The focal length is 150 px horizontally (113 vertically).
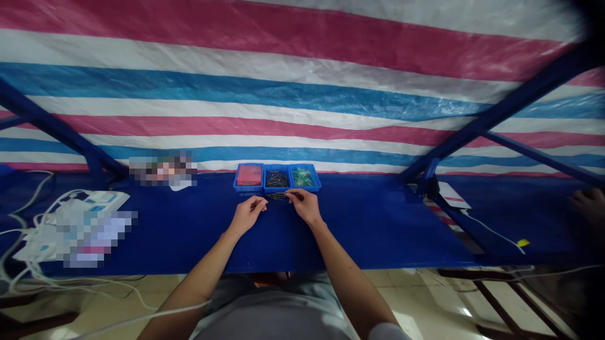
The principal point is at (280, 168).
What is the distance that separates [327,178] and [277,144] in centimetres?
30.2

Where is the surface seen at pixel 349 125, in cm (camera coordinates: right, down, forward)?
(20.2, -16.8, 43.2)

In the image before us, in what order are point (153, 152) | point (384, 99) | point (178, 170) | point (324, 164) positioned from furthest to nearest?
point (324, 164), point (178, 170), point (153, 152), point (384, 99)

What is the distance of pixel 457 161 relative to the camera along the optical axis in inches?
23.02

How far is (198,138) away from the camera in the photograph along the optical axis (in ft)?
1.571

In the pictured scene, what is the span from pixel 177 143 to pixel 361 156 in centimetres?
64.9

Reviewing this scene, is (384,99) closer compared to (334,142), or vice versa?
(384,99)

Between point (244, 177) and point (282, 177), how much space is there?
14.5 cm

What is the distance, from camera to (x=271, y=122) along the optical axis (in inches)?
17.81

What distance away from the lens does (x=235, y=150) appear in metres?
0.532

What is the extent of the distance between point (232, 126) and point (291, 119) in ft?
0.610

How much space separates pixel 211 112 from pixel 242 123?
0.306 ft

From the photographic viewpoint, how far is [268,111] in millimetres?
418

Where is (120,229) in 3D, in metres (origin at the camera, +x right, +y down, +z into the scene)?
(-0.455, 0.225, 0.421)

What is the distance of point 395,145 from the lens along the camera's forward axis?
51.7 centimetres

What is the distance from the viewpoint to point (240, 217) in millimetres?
390

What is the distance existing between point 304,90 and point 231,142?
0.298 metres

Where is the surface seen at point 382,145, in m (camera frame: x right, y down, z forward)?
(0.366, -0.115, 0.526)

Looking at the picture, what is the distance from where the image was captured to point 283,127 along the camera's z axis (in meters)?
0.465

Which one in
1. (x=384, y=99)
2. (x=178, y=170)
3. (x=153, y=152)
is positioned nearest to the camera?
(x=384, y=99)

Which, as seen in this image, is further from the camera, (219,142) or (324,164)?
(324,164)

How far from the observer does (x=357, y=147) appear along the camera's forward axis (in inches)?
21.53

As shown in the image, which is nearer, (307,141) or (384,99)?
(384,99)
